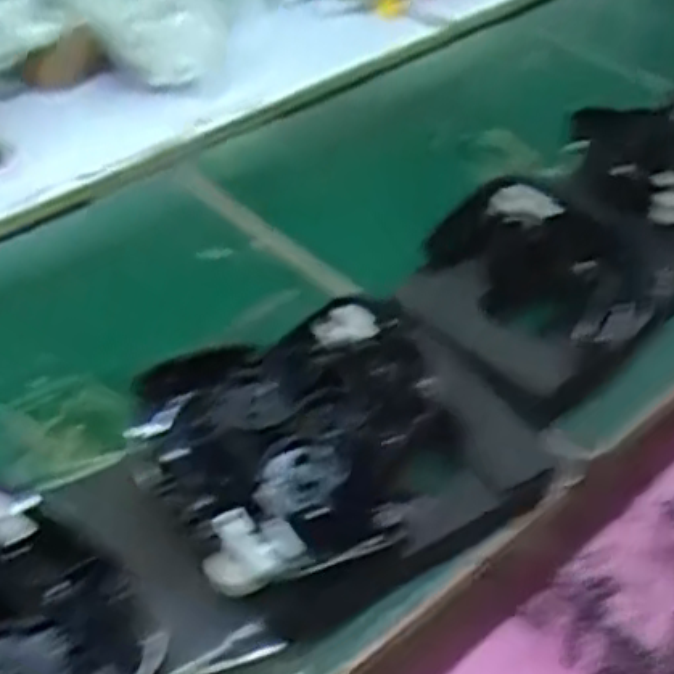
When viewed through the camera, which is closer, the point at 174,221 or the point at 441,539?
the point at 441,539

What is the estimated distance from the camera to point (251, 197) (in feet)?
3.229

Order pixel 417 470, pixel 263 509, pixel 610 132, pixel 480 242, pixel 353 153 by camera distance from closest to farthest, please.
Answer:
pixel 263 509 → pixel 417 470 → pixel 480 242 → pixel 610 132 → pixel 353 153

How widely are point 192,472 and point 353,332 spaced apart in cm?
12.5

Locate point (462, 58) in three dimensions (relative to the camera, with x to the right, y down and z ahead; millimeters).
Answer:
(123, -271, 966)

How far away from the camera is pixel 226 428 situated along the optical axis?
0.478 m

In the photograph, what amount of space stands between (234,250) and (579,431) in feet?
0.872

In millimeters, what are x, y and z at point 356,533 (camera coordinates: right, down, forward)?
(10, 102, 502)

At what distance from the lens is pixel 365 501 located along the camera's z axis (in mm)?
500

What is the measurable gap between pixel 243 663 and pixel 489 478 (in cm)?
16.6

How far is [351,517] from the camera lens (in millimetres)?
501

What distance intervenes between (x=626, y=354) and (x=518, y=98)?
1.706 ft

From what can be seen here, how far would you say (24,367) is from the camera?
596 mm

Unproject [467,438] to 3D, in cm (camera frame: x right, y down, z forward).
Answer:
(7.1, 5.5, 52.7)

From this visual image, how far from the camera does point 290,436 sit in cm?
47.6

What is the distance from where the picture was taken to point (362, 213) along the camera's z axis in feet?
3.093

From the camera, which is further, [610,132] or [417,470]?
[610,132]

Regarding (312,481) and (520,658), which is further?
(520,658)

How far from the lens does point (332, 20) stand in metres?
0.980

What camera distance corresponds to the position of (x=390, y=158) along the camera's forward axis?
865mm

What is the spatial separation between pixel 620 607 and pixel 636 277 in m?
0.215

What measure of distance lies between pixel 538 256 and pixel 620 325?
67 millimetres

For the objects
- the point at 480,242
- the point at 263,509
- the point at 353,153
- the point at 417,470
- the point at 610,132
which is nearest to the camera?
the point at 263,509
